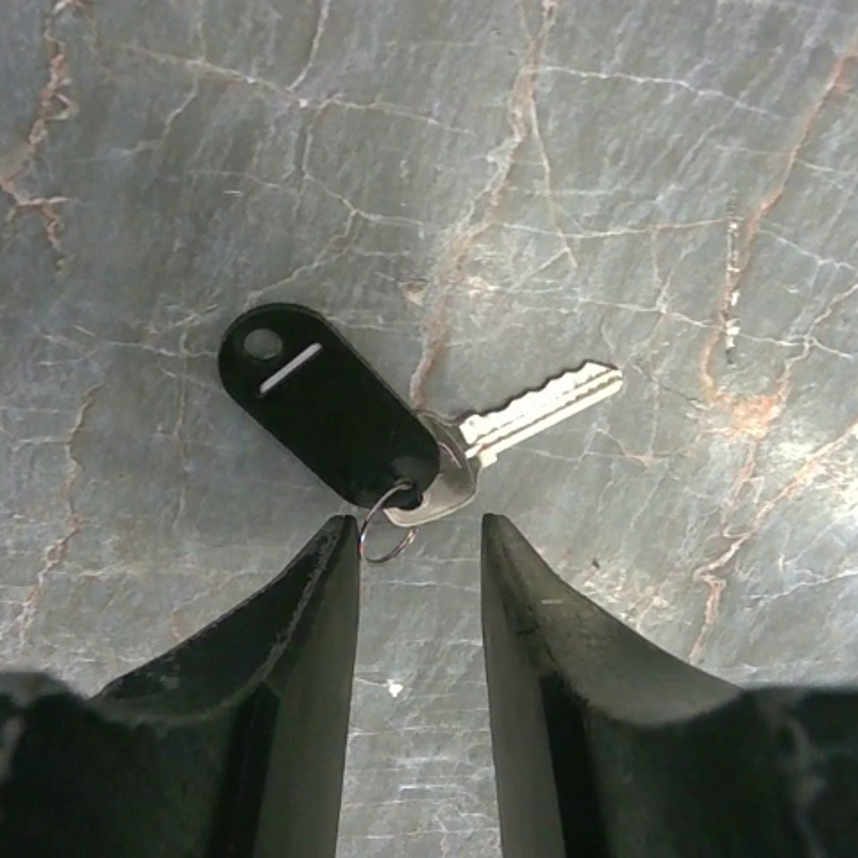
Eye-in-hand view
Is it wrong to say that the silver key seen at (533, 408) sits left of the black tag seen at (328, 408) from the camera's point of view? yes
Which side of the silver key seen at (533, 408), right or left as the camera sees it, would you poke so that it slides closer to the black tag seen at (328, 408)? right
